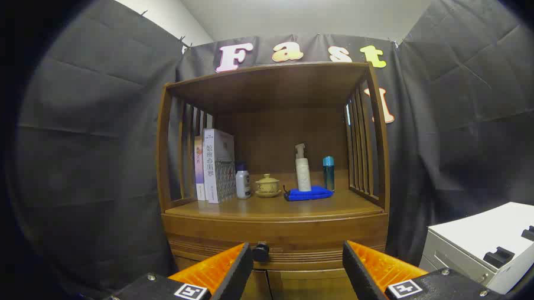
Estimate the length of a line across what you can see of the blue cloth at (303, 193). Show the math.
True size: about 13.9 cm
Edges: (284, 195), (331, 191)
Size in the image = sqrt((331 - 284)^2 + (195 - 191)^2) = 47 px
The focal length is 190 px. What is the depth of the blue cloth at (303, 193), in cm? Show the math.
Depth = focal length * true size / size in the image = 190 * 13.9 / 47 = 56.2 cm
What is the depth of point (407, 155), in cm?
108.1
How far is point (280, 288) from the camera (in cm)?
35.7
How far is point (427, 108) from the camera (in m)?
0.92
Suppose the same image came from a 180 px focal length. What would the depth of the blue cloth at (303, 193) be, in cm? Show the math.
Depth = focal length * true size / size in the image = 180 * 13.9 / 47 = 53.2 cm
